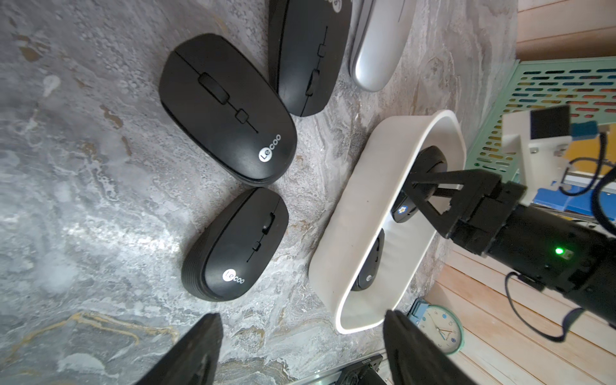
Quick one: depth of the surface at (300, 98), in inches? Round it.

6 inches.

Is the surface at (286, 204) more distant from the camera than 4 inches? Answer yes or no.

Yes.

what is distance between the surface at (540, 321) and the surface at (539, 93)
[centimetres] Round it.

56 centimetres.

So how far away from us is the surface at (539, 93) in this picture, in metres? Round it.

0.42 metres.

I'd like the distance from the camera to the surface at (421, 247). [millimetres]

301 millimetres.

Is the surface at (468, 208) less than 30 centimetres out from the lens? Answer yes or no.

Yes.

